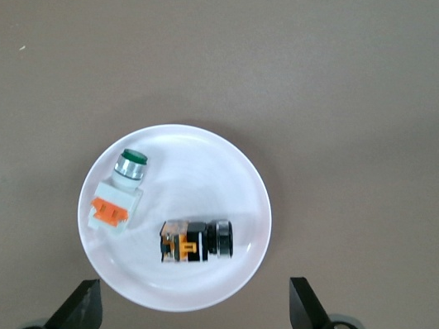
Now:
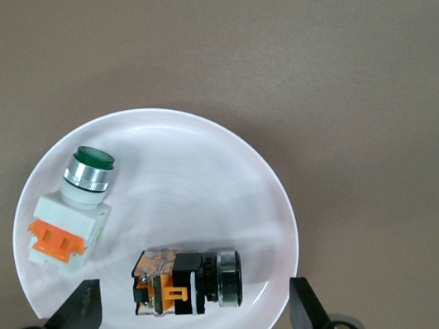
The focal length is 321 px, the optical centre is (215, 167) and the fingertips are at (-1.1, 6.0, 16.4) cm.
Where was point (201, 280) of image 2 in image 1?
[206, 238]
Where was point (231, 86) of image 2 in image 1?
[228, 108]
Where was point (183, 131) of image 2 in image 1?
[194, 140]
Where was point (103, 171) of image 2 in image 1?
[140, 165]
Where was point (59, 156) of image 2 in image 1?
[111, 155]
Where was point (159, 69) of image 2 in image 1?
[178, 97]
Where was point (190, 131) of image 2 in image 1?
[199, 139]
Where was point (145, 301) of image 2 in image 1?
[168, 252]
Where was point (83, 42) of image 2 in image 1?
[126, 78]
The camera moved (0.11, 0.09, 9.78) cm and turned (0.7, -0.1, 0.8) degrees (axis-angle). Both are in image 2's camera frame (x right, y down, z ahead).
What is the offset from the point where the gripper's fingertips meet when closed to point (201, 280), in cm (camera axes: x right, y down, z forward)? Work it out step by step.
In image 1: (206, 238)
Lens distortion: small
Without the rotation = (206, 238) rotated by (-0.7, 0.1, -0.8) degrees = (208, 242)
Parallax in y = 242 − 280 = -38 px
Pixels from centre = 242 − 167 = 75 px
Depth = (focal length × move down − pixels from centre × move ahead) ÷ parallax = (321 × 0.09 − 75 × 9.78) ÷ (-38) = (28.89 − 733.5) ÷ (-38) = -704.61 ÷ (-38) = 18.5 cm
Right of the camera = (x − centre x) × depth ÷ focal length = (201 − 215) × 18.5 ÷ 321 = -0.8 cm
Down from the camera = (y − centre y) × depth ÷ focal length = (280 − 167) × 18.5 ÷ 321 = 6.5 cm
Offset = (right, down, depth) − fingertips = (-0.8, 6.5, 18.5) − (-1.1, 6.0, 16.4) = (0.3, 0.5, 2.1) cm
Between the fingers? no
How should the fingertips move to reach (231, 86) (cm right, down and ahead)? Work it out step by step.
In image 1: (228, 108)
Lens distortion: small
Without the rotation = (228, 108) rotated by (-0.7, 0.1, -0.8) degrees = (228, 112)
Parallax in y = 112 − 86 = 26 px
Pixels from centre = 112 − 167 = -55 px
Depth = (focal length × move down − pixels from centre × move ahead) ÷ parallax = (321 × 0.09 − (-55) × 9.78) ÷ 26 = (28.89 − (-537.9)) ÷ 26 = 566.79 ÷ 26 = 21.8 cm
Right of the camera = (x − centre x) × depth ÷ focal length = (231 − 215) × 21.8 ÷ 321 = 1.1 cm
Down from the camera = (y − centre y) × depth ÷ focal length = (86 − 167) × 21.8 ÷ 321 = -5.5 cm
Offset = (right, down, depth) − fingertips = (1.1, -5.5, 21.8) − (-1.1, 6.0, 16.4) = (2.2, -11.5, 5.4) cm
Between the fingers? no
